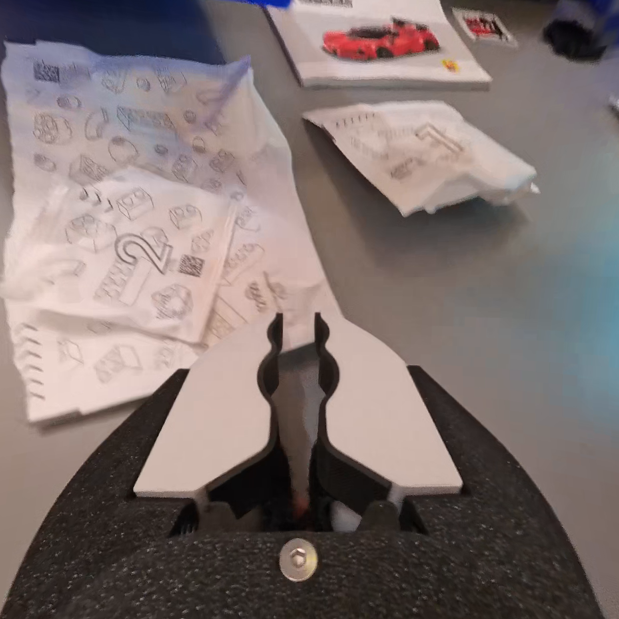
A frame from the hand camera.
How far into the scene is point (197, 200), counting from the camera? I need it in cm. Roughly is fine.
18cm
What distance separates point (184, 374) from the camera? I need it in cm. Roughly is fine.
9cm
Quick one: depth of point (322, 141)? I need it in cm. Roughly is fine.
24cm
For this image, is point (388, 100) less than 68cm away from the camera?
yes
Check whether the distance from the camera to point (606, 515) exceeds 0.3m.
no
